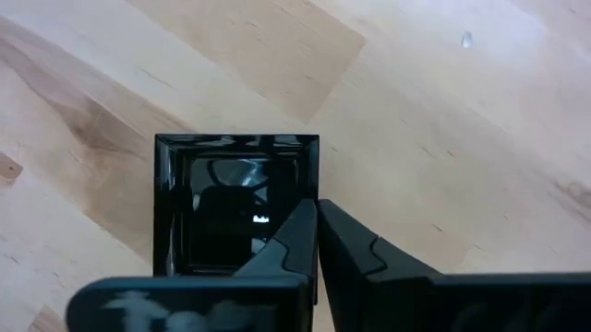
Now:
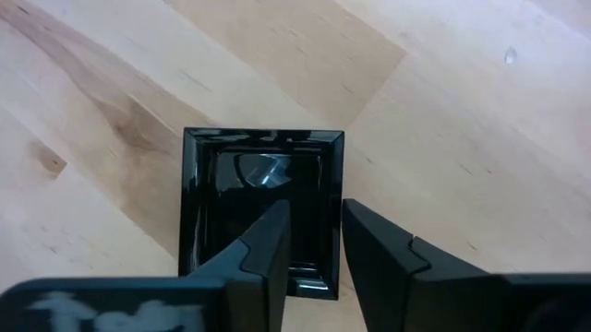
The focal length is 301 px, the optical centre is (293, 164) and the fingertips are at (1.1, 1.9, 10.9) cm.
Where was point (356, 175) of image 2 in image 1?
[326, 168]
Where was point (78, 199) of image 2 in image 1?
[38, 205]
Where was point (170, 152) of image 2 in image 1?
[134, 152]
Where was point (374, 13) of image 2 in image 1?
[332, 0]
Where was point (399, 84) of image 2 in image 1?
[360, 72]
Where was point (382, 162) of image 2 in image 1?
[348, 151]
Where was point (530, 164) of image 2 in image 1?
[489, 145]
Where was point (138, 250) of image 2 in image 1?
[107, 255]
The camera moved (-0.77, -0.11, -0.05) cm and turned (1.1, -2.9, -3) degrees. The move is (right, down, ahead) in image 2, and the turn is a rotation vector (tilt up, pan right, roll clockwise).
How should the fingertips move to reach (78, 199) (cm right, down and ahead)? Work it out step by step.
Same point in image 1: (38, 205)
Lens distortion: small
Without the rotation = (38, 205) rotated by (-1.1, 2.9, 3) degrees = (61, 197)
Shift in x = 61 - 78 = -17 px
Pixels from centre = 61 - 293 = -232 px
Depth = (focal length × move right - pixels from centre × move ahead) / shift = (301 × (-0.77) - (-232) × (-0.05)) / (-17) = (-231.77 - 11.6) / (-17) = -243.37 / (-17) = 14.3 cm
Right of the camera ≈ -10.4 cm
Down from the camera ≈ 1.7 cm
From the fingertips = (right, down, depth) - fingertips = (-10.4, 1.7, 14.3) - (1.1, 1.9, 10.9) = (-11.5, -0.2, 3.4) cm
Would closing now pinch that exact spot? no
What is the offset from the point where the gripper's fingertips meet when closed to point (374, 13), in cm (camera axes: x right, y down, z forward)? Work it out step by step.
Same point in image 1: (332, 0)
Lens distortion: small
Without the rotation = (332, 0) rotated by (-1.1, 2.9, 3) degrees = (356, 9)
Shift in x = 356 - 374 = -18 px
Pixels from centre = 356 - 293 = 63 px
Depth = (focal length × move right - pixels from centre × move ahead) / shift = (301 × (-0.77) - 63 × (-0.05)) / (-18) = (-231.77 - (-3.15)) / (-18) = -228.62 / (-18) = 12.7 cm
Right of the camera = (x - centre x) × depth / focal length = (374 - 293) × 12.7 / 301 = 3.4 cm
Down from the camera = (y - centre y) × depth / focal length = (13 - 164) × 12.7 / 301 = -6.4 cm
From the fingertips = (right, down, depth) - fingertips = (3.4, -6.4, 12.7) - (1.1, 1.9, 10.9) = (2.3, -8.3, 1.8) cm
Would closing now pinch that exact spot? no
